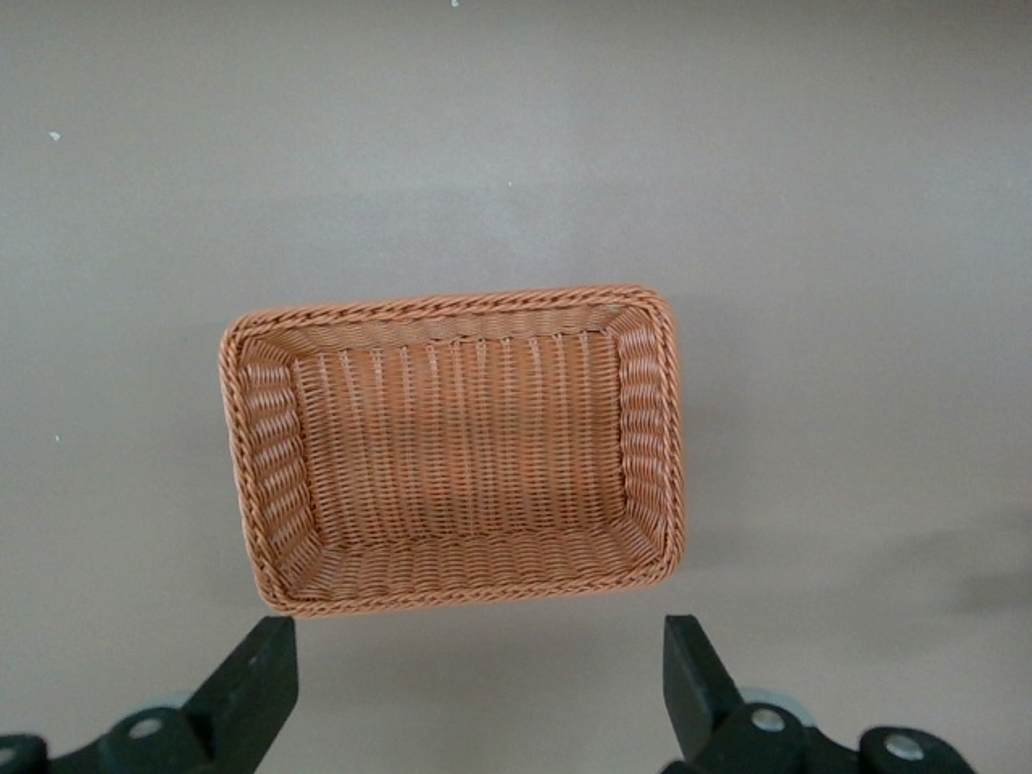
- Estimate the brown basket at (442, 450)'s real width, not how big it looks in the image.
- Around 23.6 centimetres
- How long is the brown basket at (442, 450)?
- Around 33.9 centimetres
